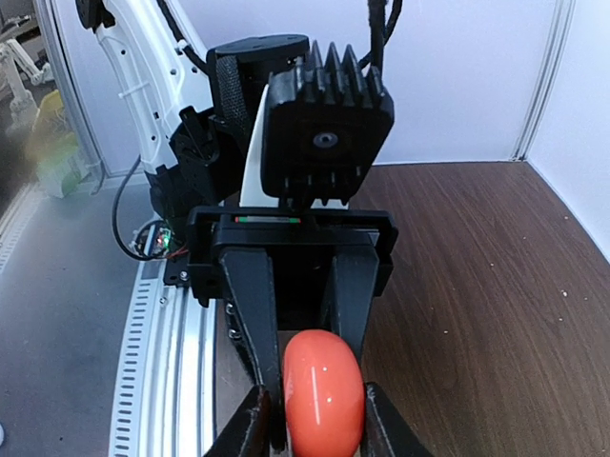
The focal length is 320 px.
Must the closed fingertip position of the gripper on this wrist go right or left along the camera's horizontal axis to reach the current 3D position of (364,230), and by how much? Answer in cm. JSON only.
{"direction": "right", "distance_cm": 2.5}

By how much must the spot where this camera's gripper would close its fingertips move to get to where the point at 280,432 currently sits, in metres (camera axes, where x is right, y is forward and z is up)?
(-0.011, 0.001, -0.015)

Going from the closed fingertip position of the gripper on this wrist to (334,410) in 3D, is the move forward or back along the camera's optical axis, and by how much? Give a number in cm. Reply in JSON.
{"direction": "back", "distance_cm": 1.7}

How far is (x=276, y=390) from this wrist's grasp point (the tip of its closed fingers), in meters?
0.01

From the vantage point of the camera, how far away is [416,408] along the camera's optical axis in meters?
0.30

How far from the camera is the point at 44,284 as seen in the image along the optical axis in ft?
1.35

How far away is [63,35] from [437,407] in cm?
80.7

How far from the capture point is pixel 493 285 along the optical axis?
1.378 ft

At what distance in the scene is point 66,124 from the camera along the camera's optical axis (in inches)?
25.21

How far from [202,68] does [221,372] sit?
316mm

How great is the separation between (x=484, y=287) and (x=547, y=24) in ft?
1.99

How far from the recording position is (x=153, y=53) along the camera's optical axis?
8.65 inches

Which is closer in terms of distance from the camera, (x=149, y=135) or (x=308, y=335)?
(x=308, y=335)

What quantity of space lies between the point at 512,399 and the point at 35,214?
0.91m

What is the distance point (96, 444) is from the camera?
0.26 metres

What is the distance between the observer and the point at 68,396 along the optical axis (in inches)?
11.42

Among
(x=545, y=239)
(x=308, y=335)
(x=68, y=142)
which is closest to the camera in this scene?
(x=308, y=335)

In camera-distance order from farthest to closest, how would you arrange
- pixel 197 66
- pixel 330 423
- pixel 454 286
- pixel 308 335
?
pixel 454 286 > pixel 197 66 > pixel 308 335 > pixel 330 423

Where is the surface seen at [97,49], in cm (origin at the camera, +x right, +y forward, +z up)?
(-38.0, 43.2, 31.8)

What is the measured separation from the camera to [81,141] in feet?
1.74

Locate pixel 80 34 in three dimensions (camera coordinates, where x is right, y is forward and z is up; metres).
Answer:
(-0.408, 0.403, 0.341)

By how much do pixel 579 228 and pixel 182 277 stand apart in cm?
73.7

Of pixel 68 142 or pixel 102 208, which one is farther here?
pixel 68 142

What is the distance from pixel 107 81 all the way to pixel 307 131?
0.60 meters

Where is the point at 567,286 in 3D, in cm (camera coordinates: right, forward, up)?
(42.5, 40.8, -9.8)

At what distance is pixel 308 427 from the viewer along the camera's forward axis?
73 mm
